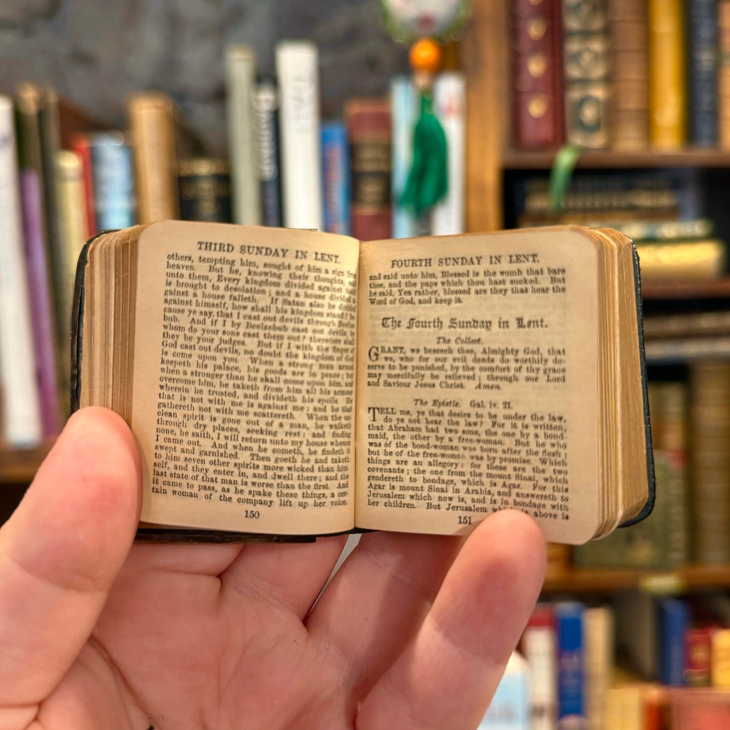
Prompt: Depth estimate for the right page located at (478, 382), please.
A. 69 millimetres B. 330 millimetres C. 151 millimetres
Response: C.

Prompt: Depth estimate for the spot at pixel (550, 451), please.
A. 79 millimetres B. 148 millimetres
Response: B.

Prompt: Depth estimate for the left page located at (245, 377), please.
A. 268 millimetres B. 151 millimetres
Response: B.

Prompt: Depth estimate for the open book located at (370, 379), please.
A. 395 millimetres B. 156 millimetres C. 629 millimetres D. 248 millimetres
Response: B.

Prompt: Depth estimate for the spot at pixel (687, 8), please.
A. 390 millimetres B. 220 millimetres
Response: B.

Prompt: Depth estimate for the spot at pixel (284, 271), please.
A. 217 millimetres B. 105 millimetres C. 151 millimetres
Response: C.

